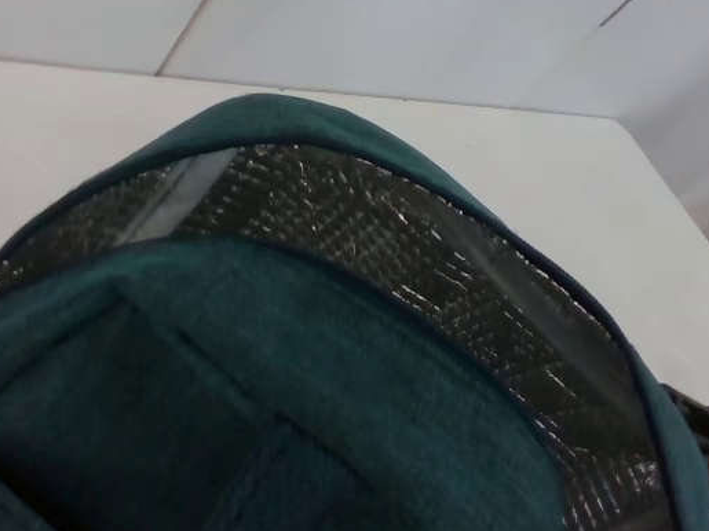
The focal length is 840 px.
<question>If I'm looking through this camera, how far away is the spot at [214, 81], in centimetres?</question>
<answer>52.0 centimetres.</answer>
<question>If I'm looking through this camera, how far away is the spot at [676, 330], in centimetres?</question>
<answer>72.6 centimetres.</answer>
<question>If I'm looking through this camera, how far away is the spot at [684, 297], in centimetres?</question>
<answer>77.1 centimetres.</answer>
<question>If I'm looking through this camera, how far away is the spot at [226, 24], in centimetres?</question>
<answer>47.1 centimetres.</answer>
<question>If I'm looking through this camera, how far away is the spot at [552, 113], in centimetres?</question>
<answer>81.2 centimetres.</answer>
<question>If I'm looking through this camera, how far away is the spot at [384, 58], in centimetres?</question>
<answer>58.1 centimetres.</answer>
